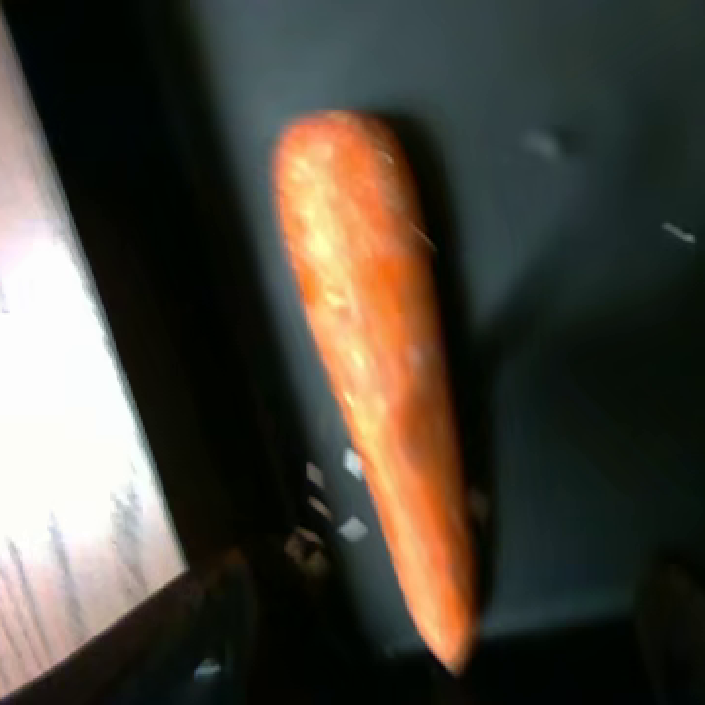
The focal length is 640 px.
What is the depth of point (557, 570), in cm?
16.9
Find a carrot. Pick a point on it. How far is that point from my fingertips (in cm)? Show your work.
Where the fingertips would meet: at (439, 579), depth ≈ 9.5 cm
Carrot: at (359, 247), depth ≈ 13.5 cm
Ahead = object depth - fingertip depth = 13.5 - 9.5 = 4.0 cm
Right of the fingertips ≈ -1.7 cm
Down from the fingertips ≈ -5.6 cm
Total distance = √(ahead² + right² + down²) = √(4.0² + (-1.7)² + (-5.6)²) = 7.1 cm
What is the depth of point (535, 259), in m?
0.15
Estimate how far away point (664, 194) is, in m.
0.15
